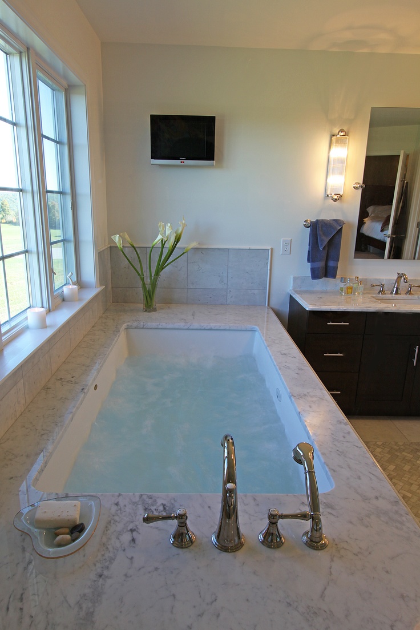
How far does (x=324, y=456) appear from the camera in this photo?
142 centimetres

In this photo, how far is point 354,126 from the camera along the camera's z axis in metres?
3.11

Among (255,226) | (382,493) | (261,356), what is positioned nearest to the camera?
(382,493)

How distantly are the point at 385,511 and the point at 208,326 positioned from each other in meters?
1.93

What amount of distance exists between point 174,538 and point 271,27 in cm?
295

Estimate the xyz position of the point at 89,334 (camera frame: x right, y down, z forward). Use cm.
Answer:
(-80, 13, 270)

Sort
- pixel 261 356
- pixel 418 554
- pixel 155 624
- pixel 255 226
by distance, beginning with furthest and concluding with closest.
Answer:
pixel 255 226, pixel 261 356, pixel 418 554, pixel 155 624

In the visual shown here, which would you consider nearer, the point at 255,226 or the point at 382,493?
the point at 382,493

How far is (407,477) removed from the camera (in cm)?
229

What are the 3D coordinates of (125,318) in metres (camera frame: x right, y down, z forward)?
(-0.64, 0.03, 3.06)

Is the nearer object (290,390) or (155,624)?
(155,624)

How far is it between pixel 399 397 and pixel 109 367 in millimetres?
2064

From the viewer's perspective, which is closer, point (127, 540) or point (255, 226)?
point (127, 540)

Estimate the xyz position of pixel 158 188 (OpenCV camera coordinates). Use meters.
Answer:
(-0.41, -1.01, 3.22)

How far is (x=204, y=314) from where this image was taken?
3.21 metres

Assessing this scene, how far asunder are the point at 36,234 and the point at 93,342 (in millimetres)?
751

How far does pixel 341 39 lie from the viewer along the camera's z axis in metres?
2.79

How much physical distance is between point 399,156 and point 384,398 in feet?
6.08

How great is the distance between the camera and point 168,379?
262cm

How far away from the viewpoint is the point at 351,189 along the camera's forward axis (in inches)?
127

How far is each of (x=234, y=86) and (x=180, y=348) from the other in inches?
79.3

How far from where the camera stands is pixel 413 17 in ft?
8.02

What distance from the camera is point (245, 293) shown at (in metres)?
3.45
